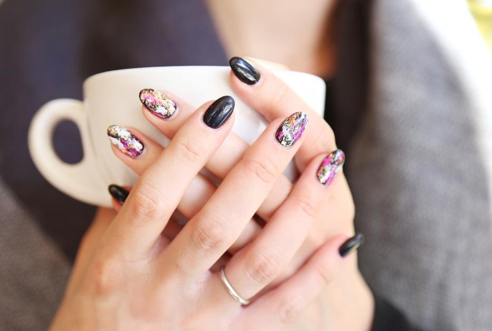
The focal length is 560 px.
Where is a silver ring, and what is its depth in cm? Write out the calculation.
Location: (230, 287)
Edges: (219, 270), (243, 304)
Apparent size = √((243 − 219)² + (304 − 270)²) = 42 px
True size ≈ 1.9 cm
Distance = focal length × true size ÷ apparent size = 560 × 1.9 ÷ 42 = 25.3 cm
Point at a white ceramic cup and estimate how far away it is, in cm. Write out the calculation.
Location: (127, 112)
Edges: (30, 152), (319, 78)
Apparent size = √((319 − 30)² + (152 − 78)²) = 298 px
True size ≈ 12.6 cm
Distance = focal length × true size ÷ apparent size = 560 × 12.6 ÷ 298 = 23.7 cm
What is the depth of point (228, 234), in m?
0.23
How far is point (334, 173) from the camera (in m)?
0.26
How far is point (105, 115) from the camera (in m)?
0.23
